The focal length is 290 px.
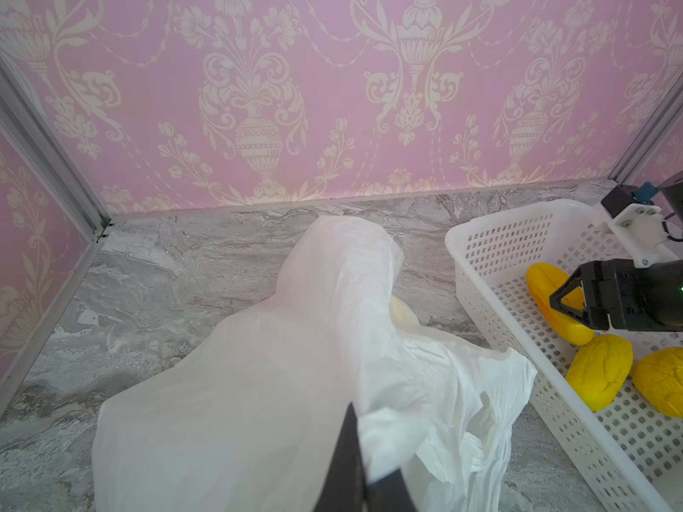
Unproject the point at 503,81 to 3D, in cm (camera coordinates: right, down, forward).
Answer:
(30.7, -30.7, 51.0)

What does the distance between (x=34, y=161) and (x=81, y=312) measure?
0.244m

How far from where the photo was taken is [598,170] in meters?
0.681

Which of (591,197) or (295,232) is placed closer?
(295,232)

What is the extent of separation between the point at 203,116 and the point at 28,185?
0.275m

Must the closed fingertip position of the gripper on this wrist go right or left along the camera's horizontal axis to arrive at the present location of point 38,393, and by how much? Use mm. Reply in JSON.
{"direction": "left", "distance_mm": 351}

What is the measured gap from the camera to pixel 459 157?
60.5cm

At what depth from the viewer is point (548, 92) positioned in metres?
0.532

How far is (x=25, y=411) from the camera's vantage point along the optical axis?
34.9 centimetres

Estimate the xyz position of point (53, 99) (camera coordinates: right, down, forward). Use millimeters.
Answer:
(-429, -220, 465)

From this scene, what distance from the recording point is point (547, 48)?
0.478 m

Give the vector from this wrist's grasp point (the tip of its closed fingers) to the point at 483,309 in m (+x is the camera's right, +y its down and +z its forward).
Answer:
(0.172, 0.013, 0.253)

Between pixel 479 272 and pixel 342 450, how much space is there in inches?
16.65

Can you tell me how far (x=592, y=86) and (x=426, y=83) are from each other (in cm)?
35.7

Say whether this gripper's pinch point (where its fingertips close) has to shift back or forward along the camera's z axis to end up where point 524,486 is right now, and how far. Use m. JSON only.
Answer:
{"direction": "forward", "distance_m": 0.187}

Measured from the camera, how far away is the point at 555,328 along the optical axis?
0.357 meters

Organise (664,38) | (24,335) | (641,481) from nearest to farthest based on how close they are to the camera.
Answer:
(641,481) < (24,335) < (664,38)

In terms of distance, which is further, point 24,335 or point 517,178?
point 517,178

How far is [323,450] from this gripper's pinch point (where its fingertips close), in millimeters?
121

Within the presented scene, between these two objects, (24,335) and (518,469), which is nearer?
(518,469)

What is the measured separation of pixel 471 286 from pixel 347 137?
351 millimetres

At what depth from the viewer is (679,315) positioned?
0.230 meters

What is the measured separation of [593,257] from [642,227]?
120 mm

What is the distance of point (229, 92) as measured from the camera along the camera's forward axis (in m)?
0.480

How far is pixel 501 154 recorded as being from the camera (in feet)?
2.009

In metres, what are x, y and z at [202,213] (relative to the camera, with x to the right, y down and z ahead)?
(-0.263, -0.076, 0.578)

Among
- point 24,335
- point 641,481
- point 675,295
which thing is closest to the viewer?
point 641,481
